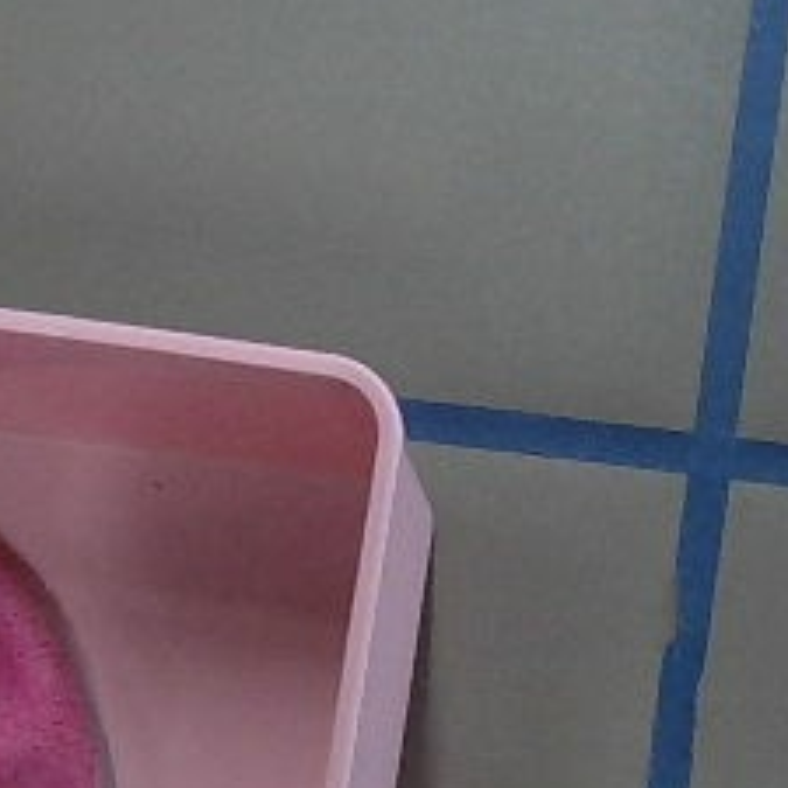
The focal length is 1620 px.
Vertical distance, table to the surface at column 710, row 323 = 0.0cm
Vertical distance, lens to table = 38.9cm
